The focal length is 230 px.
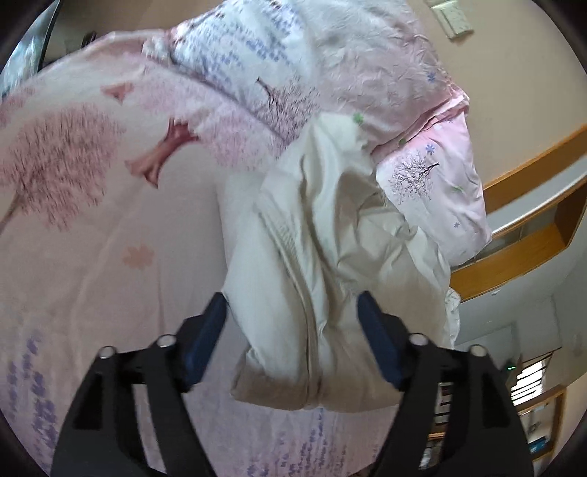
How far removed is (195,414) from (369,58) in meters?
0.488

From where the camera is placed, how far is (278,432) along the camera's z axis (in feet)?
0.483

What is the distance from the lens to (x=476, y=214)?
1.537 ft

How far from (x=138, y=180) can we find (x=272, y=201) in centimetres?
12.3

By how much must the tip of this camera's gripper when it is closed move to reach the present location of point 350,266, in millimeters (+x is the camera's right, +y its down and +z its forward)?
(34, -19, -5)

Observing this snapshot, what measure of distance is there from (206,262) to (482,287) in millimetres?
2068

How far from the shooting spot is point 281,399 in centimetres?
10.0

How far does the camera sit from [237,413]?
0.444 feet

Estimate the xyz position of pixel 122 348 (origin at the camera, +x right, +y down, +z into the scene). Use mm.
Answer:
(-109, 69, 101)

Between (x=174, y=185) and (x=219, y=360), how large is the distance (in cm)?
15.3

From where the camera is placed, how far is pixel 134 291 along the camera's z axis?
0.404 ft

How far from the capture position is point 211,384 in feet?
0.441

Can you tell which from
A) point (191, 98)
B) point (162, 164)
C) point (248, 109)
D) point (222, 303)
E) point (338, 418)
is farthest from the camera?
point (248, 109)

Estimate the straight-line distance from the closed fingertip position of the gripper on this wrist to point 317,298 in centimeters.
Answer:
2.2

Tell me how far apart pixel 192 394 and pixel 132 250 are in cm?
11.2

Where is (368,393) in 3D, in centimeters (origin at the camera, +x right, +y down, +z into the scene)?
(4.3, 8.8, 10.1)

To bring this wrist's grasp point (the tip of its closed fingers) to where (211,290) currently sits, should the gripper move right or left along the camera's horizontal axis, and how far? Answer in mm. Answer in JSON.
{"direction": "left", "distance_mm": 65}

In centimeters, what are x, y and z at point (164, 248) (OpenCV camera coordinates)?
(-9.8, 0.7, 15.3)

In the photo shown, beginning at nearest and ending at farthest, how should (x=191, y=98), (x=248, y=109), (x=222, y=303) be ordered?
(x=222, y=303) < (x=191, y=98) < (x=248, y=109)

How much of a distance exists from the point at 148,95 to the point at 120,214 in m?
0.162

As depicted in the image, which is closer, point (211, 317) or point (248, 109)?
point (211, 317)

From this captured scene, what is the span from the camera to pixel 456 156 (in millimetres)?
389

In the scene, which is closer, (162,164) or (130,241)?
(130,241)

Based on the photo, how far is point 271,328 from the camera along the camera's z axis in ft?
0.349

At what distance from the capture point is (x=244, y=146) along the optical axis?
0.277 m

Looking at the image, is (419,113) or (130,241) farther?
(419,113)

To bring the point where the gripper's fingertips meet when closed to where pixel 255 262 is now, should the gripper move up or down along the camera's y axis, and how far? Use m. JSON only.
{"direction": "up", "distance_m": 0.023}
